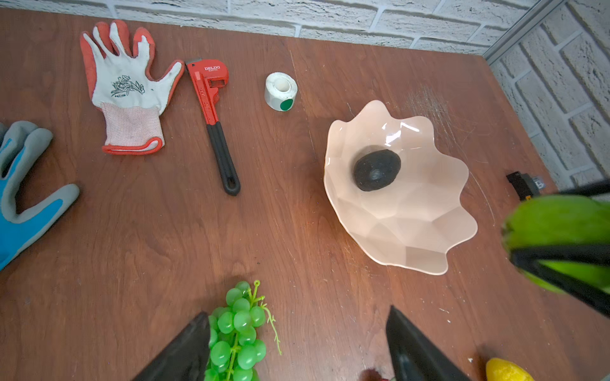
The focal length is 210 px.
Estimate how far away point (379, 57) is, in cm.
50.7
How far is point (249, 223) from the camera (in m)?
0.304
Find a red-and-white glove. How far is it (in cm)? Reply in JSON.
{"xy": [132, 98], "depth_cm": 30.9}
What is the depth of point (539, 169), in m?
0.519
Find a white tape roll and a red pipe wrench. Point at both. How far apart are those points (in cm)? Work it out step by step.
White tape roll: at (280, 85), depth ~ 37.3 cm
Red pipe wrench: at (208, 72), depth ~ 34.6 cm
Gap in the image plane ~ 11.4 cm
Depth gap = 37.3 - 34.6 = 2.7 cm
Straight-line distance = sqrt(gap in the image plane**2 + depth gap**2) = sqrt(11.4**2 + 2.7**2) = 11.7 cm
